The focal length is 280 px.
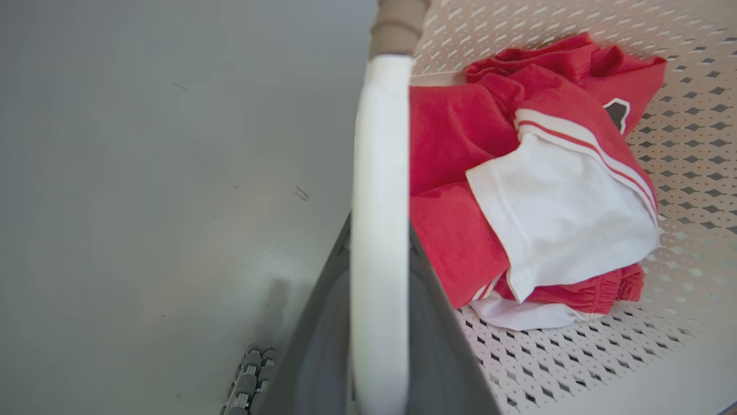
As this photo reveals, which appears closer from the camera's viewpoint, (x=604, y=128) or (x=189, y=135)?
(x=604, y=128)

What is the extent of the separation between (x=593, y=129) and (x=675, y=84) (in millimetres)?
105

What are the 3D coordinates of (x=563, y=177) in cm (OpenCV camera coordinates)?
(11.2, -1.2, 15.8)

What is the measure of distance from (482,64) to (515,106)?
0.159 feet

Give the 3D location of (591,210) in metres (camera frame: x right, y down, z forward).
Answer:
(0.132, 0.007, 0.162)

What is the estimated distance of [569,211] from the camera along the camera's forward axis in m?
0.162

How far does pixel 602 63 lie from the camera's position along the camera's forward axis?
18.0 centimetres

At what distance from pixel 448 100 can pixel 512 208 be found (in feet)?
0.234

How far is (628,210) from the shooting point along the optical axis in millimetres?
165

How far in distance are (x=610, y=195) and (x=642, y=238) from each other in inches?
2.15

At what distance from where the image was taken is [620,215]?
0.541 ft

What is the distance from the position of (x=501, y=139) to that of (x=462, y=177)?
29 millimetres

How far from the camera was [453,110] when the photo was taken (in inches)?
6.23

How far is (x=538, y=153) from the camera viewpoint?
15.0cm

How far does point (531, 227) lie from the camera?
16.1 cm

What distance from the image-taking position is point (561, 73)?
0.550 ft

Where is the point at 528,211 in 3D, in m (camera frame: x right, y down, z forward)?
(0.093, 0.008, 0.161)

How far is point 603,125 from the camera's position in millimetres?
166

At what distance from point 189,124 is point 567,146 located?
0.285 metres
